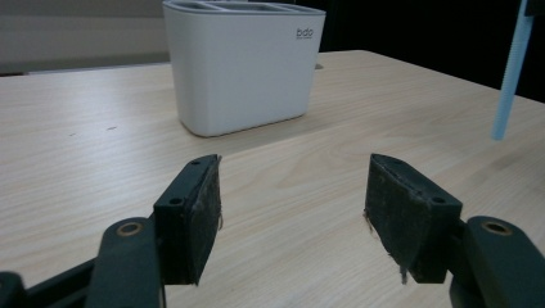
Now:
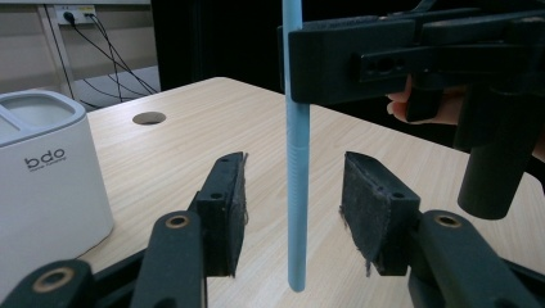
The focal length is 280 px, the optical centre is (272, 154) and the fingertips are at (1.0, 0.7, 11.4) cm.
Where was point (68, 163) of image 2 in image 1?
[309, 42]
